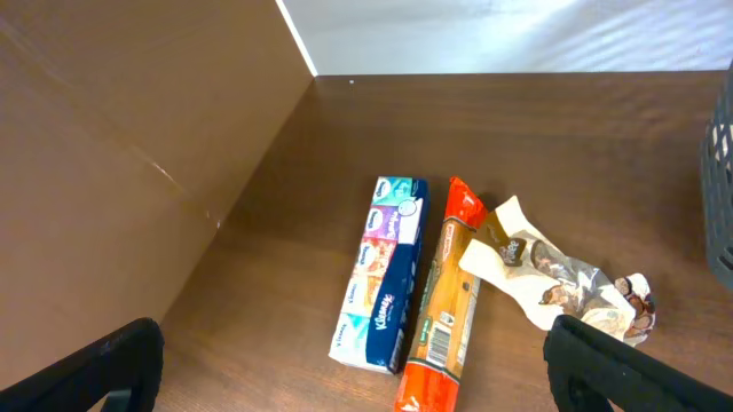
After the wrist spins the camera half a turn around its viewing axis, where would the beige snack packet at (556, 285) be relative to the orange pasta packet at (428, 387): right or left?
[a] right
[b] left
b

If the photo is flipped horizontally, on which side of the orange pasta packet at (428, 387) would the beige snack packet at (556, 285) appear: left or right?
[a] right
[b] left
b

